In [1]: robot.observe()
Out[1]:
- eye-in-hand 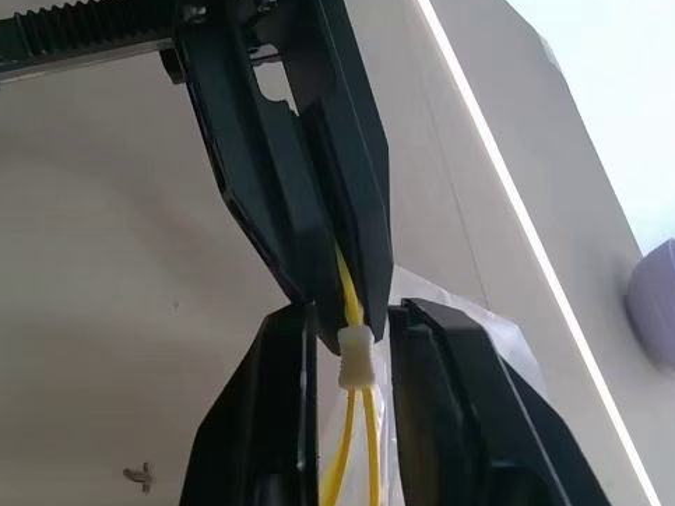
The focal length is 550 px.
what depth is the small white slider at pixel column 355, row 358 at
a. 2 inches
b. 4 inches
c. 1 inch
b
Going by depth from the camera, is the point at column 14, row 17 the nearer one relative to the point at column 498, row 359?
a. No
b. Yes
a
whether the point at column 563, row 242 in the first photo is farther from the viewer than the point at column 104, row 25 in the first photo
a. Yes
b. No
a
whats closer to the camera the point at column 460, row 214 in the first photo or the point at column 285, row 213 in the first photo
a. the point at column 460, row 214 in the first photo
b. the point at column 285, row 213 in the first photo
b
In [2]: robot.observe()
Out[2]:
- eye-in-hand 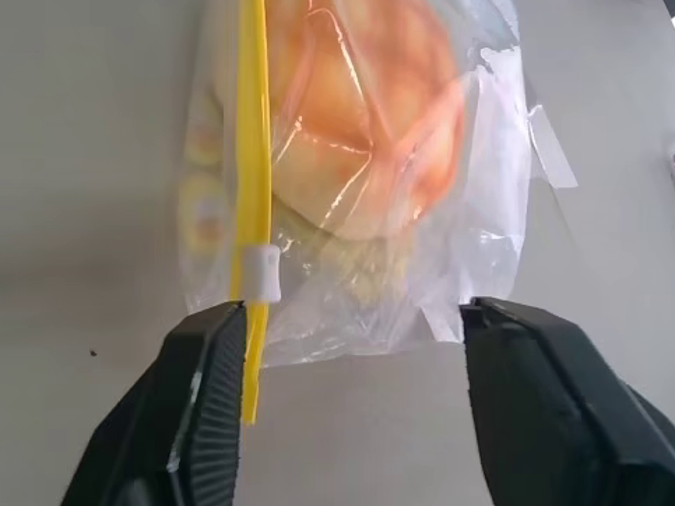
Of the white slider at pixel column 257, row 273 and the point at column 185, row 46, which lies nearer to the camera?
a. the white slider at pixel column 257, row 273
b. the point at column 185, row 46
a
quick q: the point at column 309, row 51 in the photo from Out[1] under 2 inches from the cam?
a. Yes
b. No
b
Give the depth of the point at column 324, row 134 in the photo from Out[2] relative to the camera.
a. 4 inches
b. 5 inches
b
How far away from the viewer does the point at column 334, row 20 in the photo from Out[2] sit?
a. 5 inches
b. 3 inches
a
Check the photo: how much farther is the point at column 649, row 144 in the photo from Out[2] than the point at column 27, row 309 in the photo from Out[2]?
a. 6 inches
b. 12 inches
b
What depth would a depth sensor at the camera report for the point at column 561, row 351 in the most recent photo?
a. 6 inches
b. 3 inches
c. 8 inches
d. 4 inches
b
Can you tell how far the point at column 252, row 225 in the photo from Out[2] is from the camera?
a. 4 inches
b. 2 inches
a
